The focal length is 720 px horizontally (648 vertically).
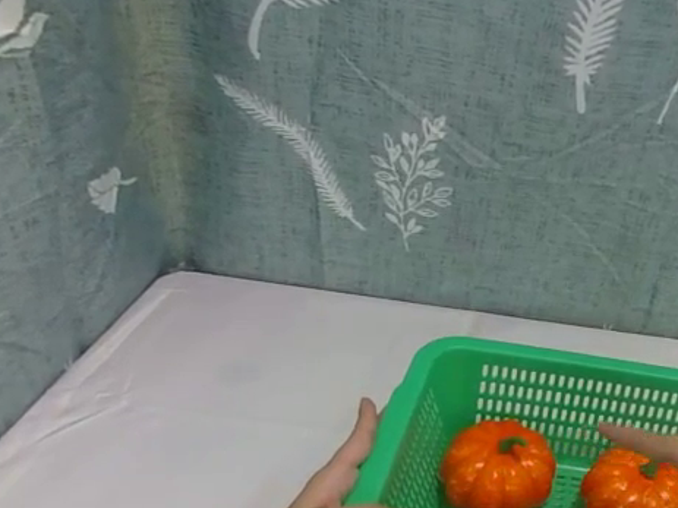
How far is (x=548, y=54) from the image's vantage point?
549 mm

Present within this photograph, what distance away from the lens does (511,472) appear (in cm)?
49.1

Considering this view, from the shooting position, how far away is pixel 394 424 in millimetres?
484

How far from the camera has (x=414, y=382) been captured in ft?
1.688

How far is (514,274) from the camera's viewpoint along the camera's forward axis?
0.694 metres

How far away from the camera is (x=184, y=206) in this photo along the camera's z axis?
30.51 inches

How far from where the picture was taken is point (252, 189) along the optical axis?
28.17 inches

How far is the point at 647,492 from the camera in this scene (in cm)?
46.9

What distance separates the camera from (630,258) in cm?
64.4
